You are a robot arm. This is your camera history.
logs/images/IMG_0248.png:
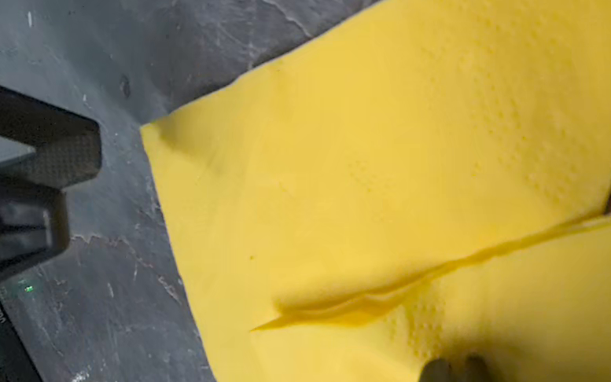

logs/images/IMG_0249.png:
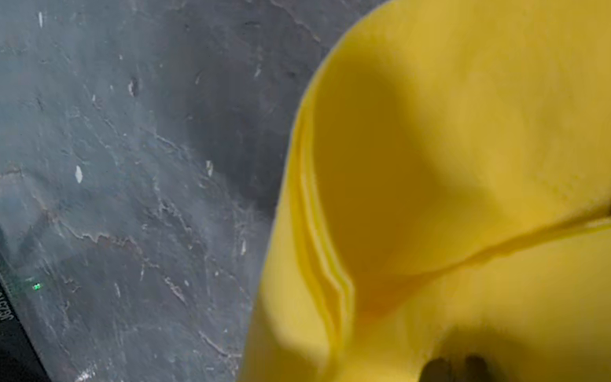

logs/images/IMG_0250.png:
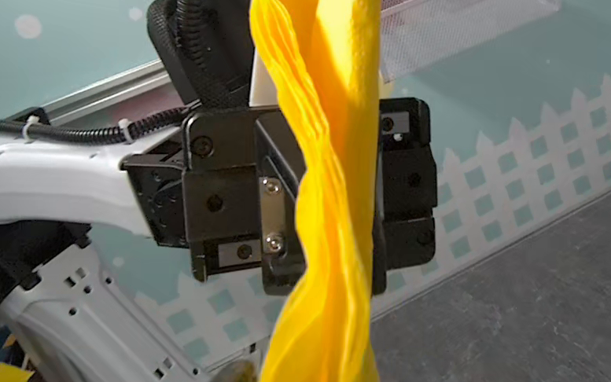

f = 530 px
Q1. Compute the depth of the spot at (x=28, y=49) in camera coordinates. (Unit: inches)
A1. 29.7in

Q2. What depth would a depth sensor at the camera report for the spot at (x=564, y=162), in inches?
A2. 32.9in

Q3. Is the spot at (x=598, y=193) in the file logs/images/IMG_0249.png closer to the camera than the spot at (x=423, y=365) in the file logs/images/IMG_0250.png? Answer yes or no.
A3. Yes

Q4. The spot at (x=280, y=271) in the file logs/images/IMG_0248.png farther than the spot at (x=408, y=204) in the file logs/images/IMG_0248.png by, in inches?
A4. 1.5in

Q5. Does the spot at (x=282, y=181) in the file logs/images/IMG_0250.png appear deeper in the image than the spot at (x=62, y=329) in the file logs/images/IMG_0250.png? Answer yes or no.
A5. No

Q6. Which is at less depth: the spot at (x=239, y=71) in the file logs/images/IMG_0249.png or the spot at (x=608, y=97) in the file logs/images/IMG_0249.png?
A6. The spot at (x=608, y=97) in the file logs/images/IMG_0249.png

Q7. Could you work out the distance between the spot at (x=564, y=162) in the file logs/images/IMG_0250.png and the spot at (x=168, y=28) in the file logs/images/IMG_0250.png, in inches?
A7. 29.1in

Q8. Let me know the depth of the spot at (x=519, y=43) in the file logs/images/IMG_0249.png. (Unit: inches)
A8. 2.7in

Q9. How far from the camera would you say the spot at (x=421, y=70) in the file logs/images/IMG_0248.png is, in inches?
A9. 3.3in

